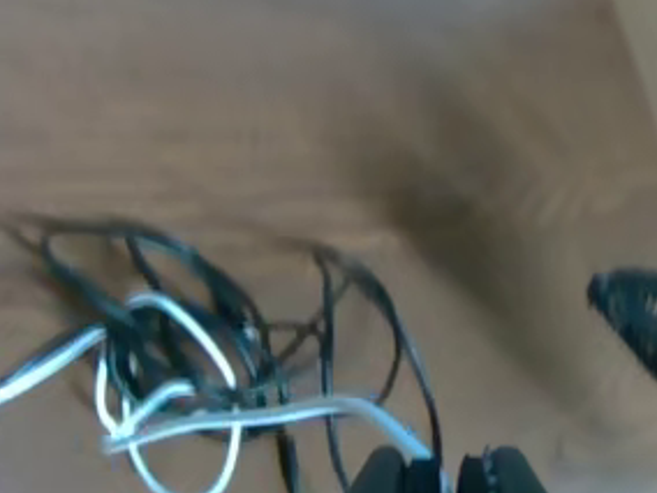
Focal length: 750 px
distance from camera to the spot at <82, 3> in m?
0.449 m.

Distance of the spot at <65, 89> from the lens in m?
0.427 m.

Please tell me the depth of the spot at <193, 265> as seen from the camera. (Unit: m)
0.446 m.

